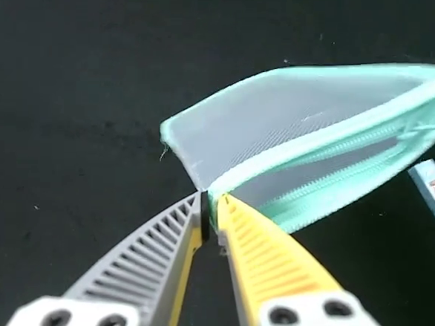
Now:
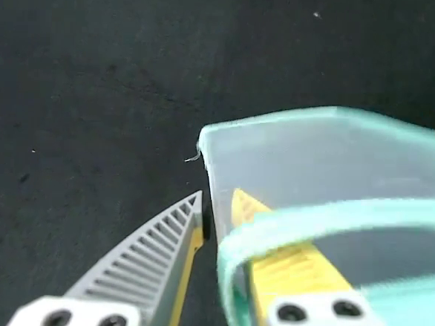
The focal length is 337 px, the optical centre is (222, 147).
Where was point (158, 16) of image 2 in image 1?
[147, 77]
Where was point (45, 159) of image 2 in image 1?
[48, 214]
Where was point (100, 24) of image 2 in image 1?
[97, 89]
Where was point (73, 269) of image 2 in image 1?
hidden
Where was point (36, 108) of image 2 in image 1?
[40, 168]
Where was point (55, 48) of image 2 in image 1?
[57, 114]
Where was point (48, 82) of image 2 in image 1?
[51, 144]
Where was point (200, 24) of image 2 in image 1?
[184, 79]
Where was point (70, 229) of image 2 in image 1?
[72, 281]
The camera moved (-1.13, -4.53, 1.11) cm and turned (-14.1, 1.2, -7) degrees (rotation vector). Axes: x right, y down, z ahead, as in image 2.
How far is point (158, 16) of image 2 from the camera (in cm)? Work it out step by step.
In image 1: (147, 77)
Lens distortion: small
Corrected for the turn = (147, 77) rotated by (14.1, -1.2, 7) degrees = (148, -27)
Parallax in y = -27 - 16 = -43 px
Pixels from centre = -27 - 147 = -174 px
Depth = (focal length * move down - pixels from centre * move ahead) / parallax = (337 * (-4.53) - (-174) * 1.11) / (-43) = (-1526.61 - (-193.14)) / (-43) = -1333.47 / (-43) = 31.0 cm
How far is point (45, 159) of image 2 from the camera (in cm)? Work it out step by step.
In image 1: (48, 214)
Lens distortion: small
Corrected for the turn = (48, 214) rotated by (14.1, -1.2, 7) degrees = (39, 109)
Parallax in y = 109 - 159 = -50 px
Pixels from centre = 109 - 147 = -38 px
Depth = (focal length * move down - pixels from centre * move ahead) / parallax = (337 * (-4.53) - (-38) * 1.11) / (-50) = (-1526.61 - (-42.18)) / (-50) = -1484.43 / (-50) = 29.7 cm
